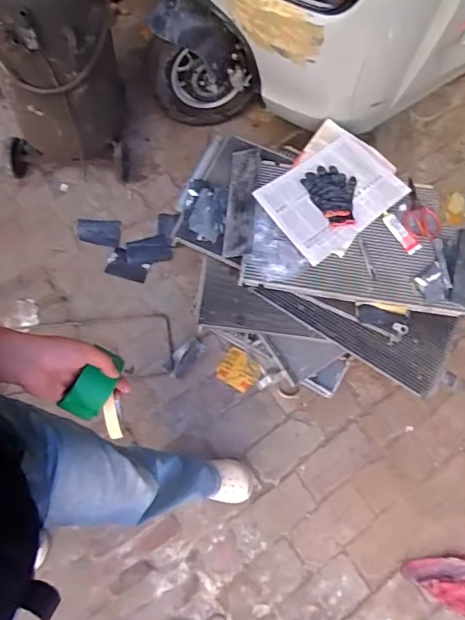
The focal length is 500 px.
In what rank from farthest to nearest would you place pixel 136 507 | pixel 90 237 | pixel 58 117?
pixel 90 237
pixel 58 117
pixel 136 507

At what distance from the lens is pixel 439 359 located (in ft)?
4.466

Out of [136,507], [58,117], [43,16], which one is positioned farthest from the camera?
[58,117]

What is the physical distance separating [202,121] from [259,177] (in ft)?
1.882

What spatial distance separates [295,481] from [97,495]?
778mm

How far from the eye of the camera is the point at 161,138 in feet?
6.314

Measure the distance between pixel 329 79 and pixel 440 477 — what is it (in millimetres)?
1194

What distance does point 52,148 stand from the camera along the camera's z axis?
1.692 metres

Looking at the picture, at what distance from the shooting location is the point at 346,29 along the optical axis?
1.226 meters

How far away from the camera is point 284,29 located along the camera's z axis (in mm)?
1273

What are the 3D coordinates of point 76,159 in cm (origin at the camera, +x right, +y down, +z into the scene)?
(-55.4, -53.3, 173.1)

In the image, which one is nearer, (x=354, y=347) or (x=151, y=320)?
(x=354, y=347)

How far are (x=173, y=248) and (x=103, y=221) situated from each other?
0.272 m

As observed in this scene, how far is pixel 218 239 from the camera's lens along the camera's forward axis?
1402mm

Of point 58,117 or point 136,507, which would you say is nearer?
point 136,507

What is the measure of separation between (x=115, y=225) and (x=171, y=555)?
1060mm

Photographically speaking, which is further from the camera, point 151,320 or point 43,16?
point 151,320

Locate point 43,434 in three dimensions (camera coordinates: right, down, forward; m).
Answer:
(-0.258, 0.169, 0.684)

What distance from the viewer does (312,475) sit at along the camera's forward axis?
1463 mm

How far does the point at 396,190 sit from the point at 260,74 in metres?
0.549

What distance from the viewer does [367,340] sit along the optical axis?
1.377 meters

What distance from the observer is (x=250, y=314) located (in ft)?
4.676

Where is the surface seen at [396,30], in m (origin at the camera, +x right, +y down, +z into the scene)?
(0.420, -0.716, 1.239)
